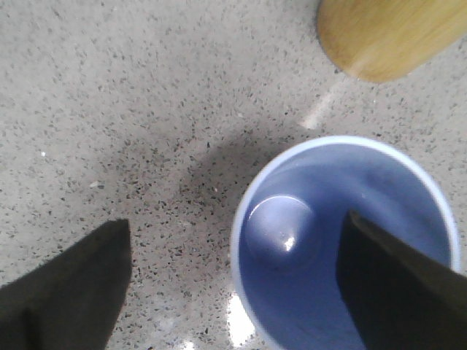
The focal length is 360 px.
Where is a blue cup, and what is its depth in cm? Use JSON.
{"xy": [294, 205], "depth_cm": 21.8}
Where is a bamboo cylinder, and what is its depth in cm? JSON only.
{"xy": [376, 39], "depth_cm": 18.7}
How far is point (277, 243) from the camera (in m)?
0.214
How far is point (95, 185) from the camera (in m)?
0.216
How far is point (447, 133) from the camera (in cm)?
23.8
